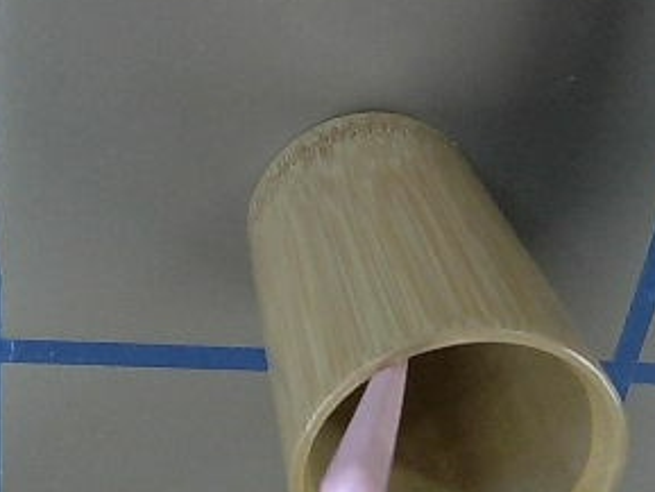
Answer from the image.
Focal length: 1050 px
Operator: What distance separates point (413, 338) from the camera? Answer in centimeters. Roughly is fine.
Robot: 23cm
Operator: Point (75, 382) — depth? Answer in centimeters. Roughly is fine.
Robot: 38cm
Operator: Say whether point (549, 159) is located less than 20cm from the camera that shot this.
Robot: No
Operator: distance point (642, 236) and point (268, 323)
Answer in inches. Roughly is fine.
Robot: 6in
